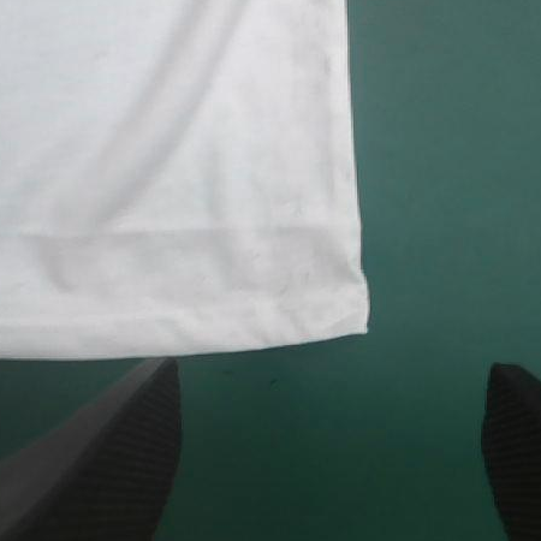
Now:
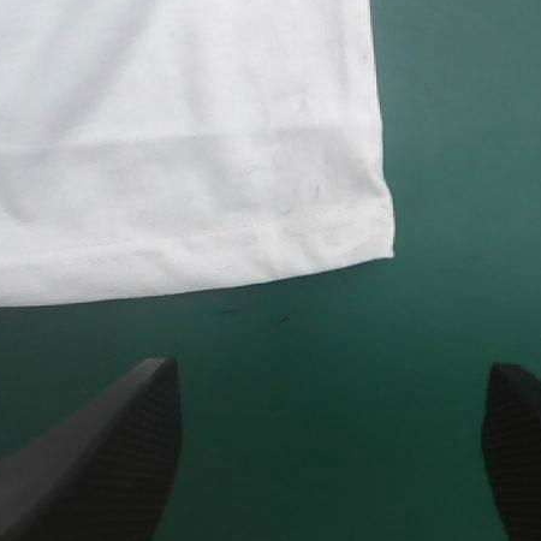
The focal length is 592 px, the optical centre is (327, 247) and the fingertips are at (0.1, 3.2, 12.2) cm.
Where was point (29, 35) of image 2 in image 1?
[85, 147]
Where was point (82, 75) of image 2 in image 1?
[125, 179]
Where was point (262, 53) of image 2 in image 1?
[267, 169]
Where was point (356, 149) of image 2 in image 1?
[339, 246]
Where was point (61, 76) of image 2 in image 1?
[109, 179]
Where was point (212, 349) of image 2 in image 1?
[211, 403]
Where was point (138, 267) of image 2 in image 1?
[156, 331]
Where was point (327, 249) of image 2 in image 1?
[313, 323]
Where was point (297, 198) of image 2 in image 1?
[290, 281]
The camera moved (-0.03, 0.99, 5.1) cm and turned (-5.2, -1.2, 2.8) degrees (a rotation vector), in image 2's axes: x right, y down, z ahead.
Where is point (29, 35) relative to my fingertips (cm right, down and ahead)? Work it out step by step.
Same point in image 1: (85, 147)
Lens distortion: small
Without the rotation = (85, 147) rotated by (5.2, 1.2, -2.8) degrees = (89, 104)
Disparity in y = 104 - 35 = 69 px
Pixels from centre = 104 - 247 = -143 px
Depth = (focal length × move down - pixels from centre × move ahead) / disparity = (592 × 0.99 - (-143) × 5.1) / 69 = (586.08 - (-729.3)) / 69 = 1315.38 / 69 = 19.1 cm
Right of the camera = (x - centre x) × depth / focal length = (29 - 327) × 19.1 / 592 = -9.6 cm
Down from the camera = (y - centre y) × depth / focal length = (35 - 247) × 19.1 / 592 = -6.8 cm
Offset = (right, down, depth) - fingertips = (-9.6, -6.8, 19.1) - (0.1, 3.2, 12.2) = (-9.7, -10.0, 6.9) cm
Between the fingers? no
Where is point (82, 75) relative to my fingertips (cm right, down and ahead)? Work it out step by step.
Same point in image 1: (125, 179)
Lens distortion: small
Without the rotation = (125, 179) rotated by (5.2, 1.2, -2.8) degrees = (132, 134)
Disparity in y = 134 - 75 = 59 px
Pixels from centre = 134 - 247 = -113 px
Depth = (focal length × move down - pixels from centre × move ahead) / disparity = (592 × 0.99 - (-113) × 5.1) / 59 = (586.08 - (-576.3)) / 59 = 1162.38 / 59 = 19.7 cm
Right of the camera = (x - centre x) × depth / focal length = (82 - 327) × 19.7 / 592 = -8.2 cm
Down from the camera = (y - centre y) × depth / focal length = (75 - 247) × 19.7 / 592 = -5.7 cm
Offset = (right, down, depth) - fingertips = (-8.2, -5.7, 19.7) - (0.1, 3.2, 12.2) = (-8.3, -8.9, 7.5) cm
Between the fingers? no
